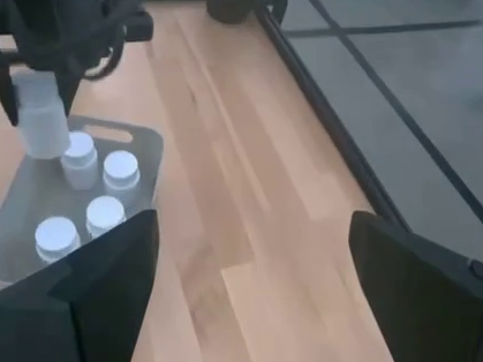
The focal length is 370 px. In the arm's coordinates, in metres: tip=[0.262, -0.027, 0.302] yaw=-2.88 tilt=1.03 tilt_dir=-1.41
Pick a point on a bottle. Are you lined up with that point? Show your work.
Bottle: pixel (78, 160)
Going straight down, the gripper lands: below the image
Error right in the image ≈ -0.128 m
Error up in the image ≈ 0.208 m
Image right, in the arm's axes = (cos(yaw), sin(yaw)) = (cos(-2.88), sin(-2.88)) = (-0.966, -0.259)
Image up, in the arm's axes = (-sin(yaw), cos(yaw)) = (0.259, -0.966)
Move = error right × image right + error up × image up = -0.128 × (-0.966, -0.259) + 0.208 × (0.259, -0.966) = (0.178, -0.168) m
Target = tip + move = (0.262, -0.027) + (0.178, -0.168) = (0.440, -0.195) m
Length of the move = √(0.178² + (-0.168)²) = 0.245 m
Lined up (within 0.02 m)? 0.245 ≥ 0.02, so no
